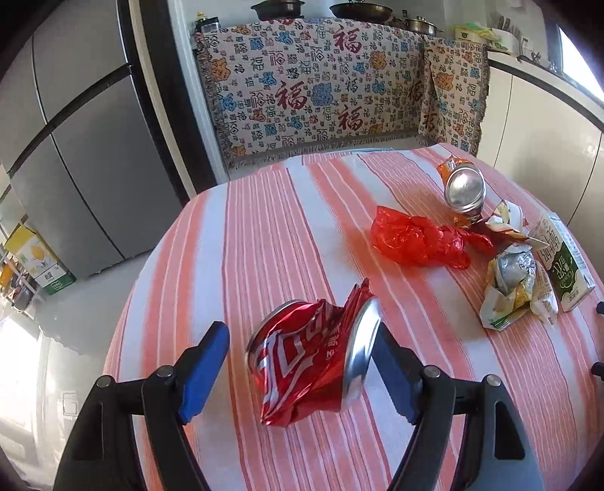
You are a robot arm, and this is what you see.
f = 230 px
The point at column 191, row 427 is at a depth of 0.105 meters.
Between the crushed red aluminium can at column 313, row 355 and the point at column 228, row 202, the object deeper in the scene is the point at column 228, row 202.
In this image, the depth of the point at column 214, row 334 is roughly 0.097 meters.
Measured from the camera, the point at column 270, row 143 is 0.818 meters away.
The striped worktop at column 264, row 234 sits 0.209 meters from the camera.
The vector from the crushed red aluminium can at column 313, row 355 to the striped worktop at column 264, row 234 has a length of 0.136 meters.
